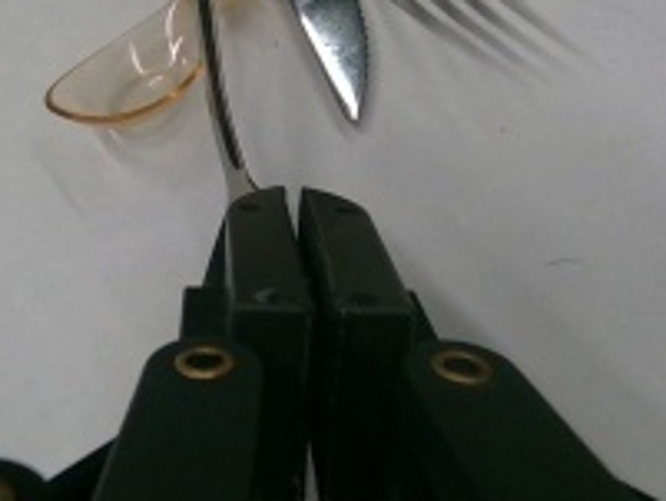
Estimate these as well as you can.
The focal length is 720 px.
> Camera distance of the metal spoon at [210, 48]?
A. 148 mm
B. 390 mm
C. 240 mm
A.
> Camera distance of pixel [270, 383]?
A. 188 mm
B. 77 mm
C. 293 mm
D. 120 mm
B.
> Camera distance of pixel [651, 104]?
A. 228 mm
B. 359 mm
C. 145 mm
C.
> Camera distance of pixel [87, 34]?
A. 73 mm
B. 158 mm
B.
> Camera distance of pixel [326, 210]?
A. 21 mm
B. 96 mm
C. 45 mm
B.
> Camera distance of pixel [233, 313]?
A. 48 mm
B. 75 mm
B.
